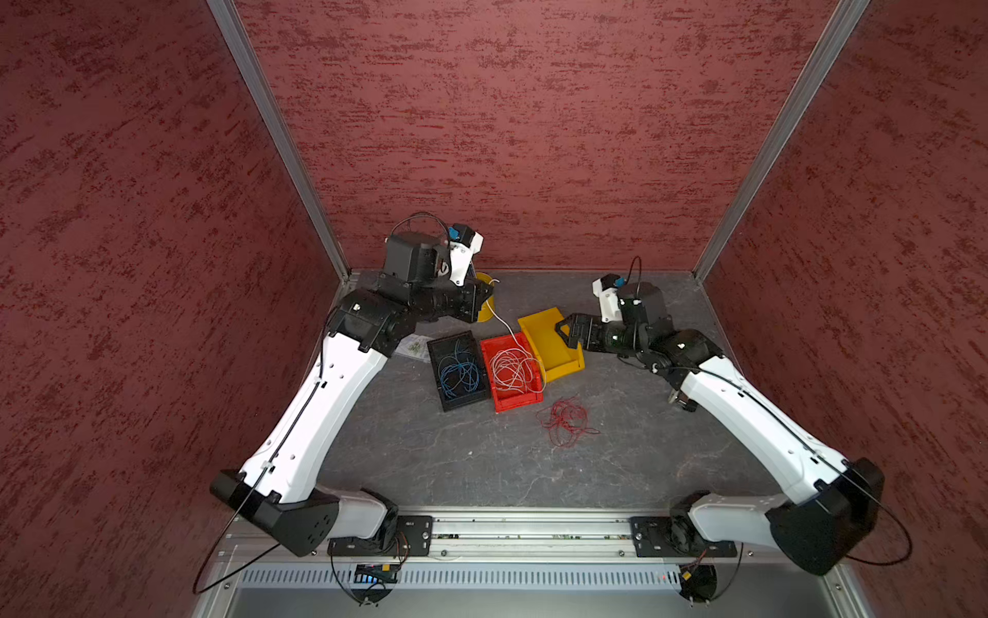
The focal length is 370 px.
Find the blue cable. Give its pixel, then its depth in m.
(464, 376), 0.950 m
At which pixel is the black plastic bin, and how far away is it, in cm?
(459, 365), 97.7 cm
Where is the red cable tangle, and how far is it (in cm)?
(564, 421), 91.5 cm
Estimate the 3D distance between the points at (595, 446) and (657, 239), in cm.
67.5
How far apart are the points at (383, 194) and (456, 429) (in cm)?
66.9
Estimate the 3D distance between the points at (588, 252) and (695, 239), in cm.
33.5
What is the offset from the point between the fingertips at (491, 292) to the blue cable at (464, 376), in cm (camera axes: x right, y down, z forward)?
-8.0, 20.5, 27.5
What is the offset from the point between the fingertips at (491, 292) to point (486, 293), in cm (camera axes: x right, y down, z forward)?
-1.0, 0.3, -0.9
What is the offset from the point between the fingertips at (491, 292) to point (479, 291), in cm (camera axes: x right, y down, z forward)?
-1.4, 0.3, -10.1
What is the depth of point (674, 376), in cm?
53.9
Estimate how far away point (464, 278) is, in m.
0.577
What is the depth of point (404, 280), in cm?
47.7
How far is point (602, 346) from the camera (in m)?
0.678
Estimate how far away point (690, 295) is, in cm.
119.3
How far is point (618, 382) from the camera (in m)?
0.984
